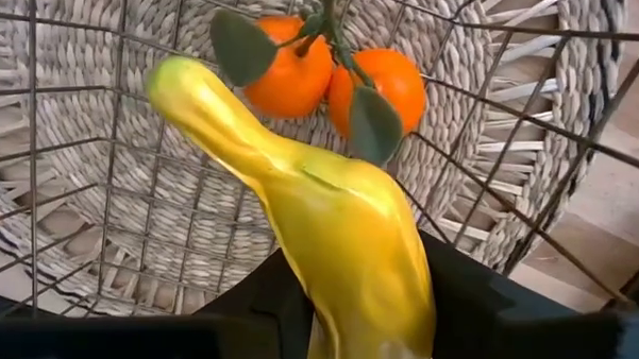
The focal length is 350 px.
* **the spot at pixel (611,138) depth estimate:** 0.186 m.
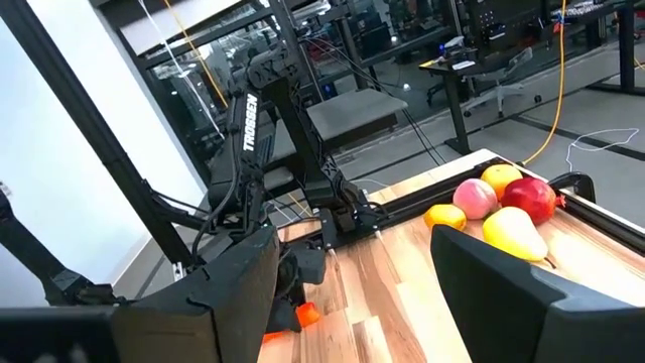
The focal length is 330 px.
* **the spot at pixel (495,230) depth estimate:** 0.505 m.
